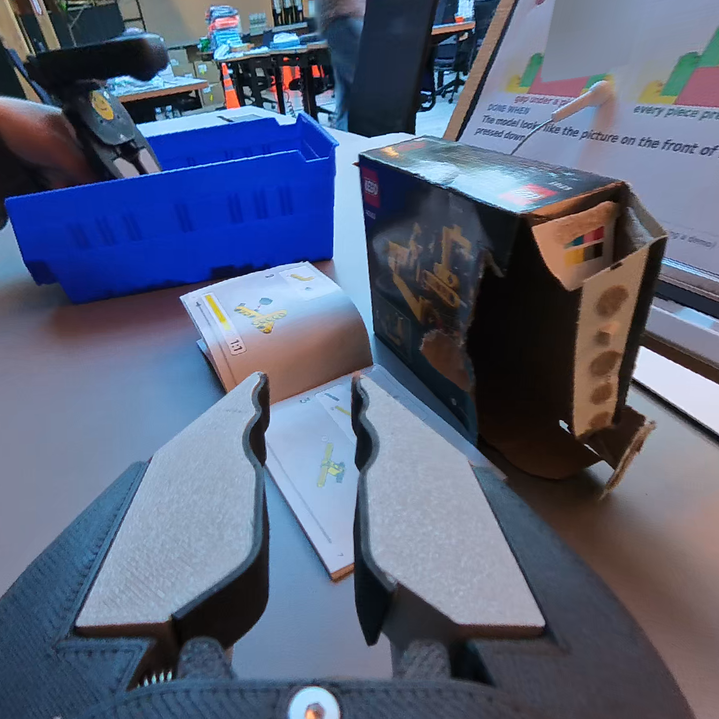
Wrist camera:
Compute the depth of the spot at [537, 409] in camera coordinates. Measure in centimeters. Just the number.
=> 25.7
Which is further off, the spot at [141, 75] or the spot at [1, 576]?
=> spot at [141, 75]
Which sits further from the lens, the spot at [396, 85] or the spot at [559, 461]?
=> spot at [396, 85]
